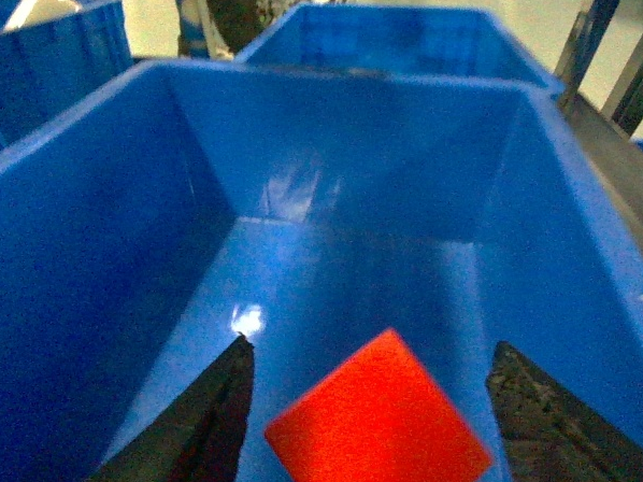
Prompt: what depth is the red magnetic block at (379, 427) at
(in cm)
If it isn't there, say 'NOT_FOUND'.
Response: ~9.8 cm.

Prompt: What's the front-to-back distance from the spot at pixel (291, 456) to the spot at pixel (137, 80), relative to the camera, in cm?
Response: ~27.5 cm.

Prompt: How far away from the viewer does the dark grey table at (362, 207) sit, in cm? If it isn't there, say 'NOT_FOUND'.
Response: NOT_FOUND

